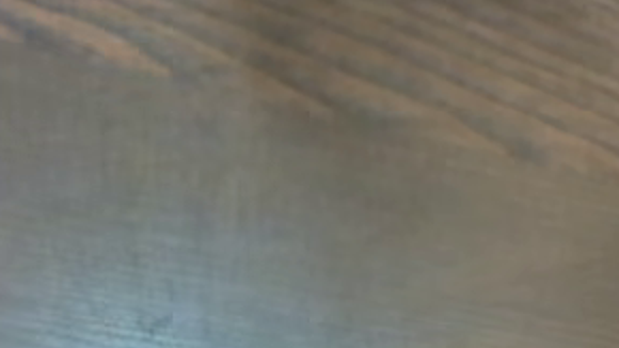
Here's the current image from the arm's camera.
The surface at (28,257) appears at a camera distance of 32.2 cm.
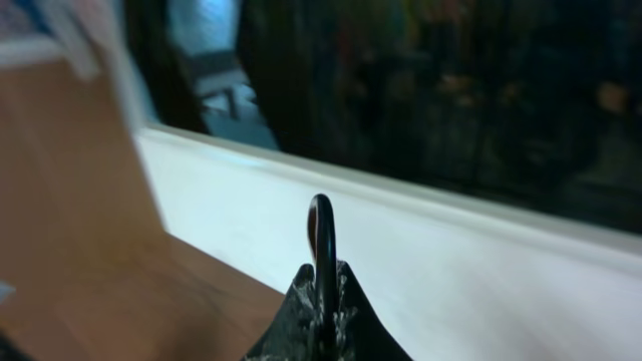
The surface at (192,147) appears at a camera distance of 81.4 cm.
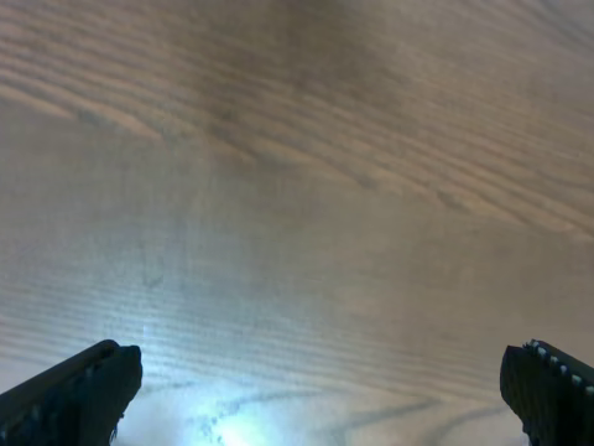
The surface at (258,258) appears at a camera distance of 33.3 cm.
